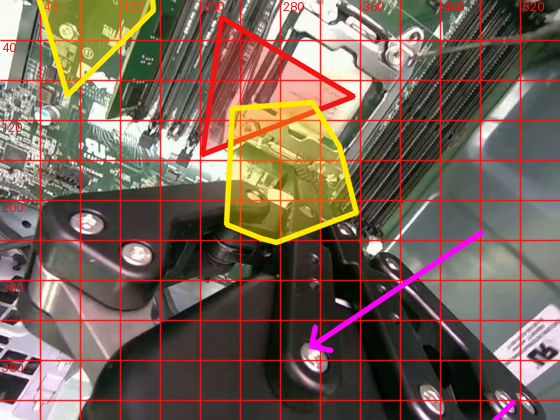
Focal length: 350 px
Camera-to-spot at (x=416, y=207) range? It's about 217 millimeters away.
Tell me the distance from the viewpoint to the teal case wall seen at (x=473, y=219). 176 millimeters from the camera.
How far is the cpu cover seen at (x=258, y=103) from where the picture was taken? The cpu cover seen at (x=258, y=103) sits about 181 millimeters away.
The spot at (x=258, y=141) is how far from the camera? Around 191 millimeters.
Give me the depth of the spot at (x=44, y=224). It's roughly 65 millimeters from the lens.
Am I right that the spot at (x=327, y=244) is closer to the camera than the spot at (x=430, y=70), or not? Yes.
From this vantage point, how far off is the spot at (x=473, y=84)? 185 millimeters.
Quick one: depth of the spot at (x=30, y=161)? Close to 195 millimeters.
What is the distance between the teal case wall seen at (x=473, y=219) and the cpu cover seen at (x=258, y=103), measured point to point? My estimate is 126 millimeters.
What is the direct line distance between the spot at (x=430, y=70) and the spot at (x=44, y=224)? My estimate is 187 millimeters.
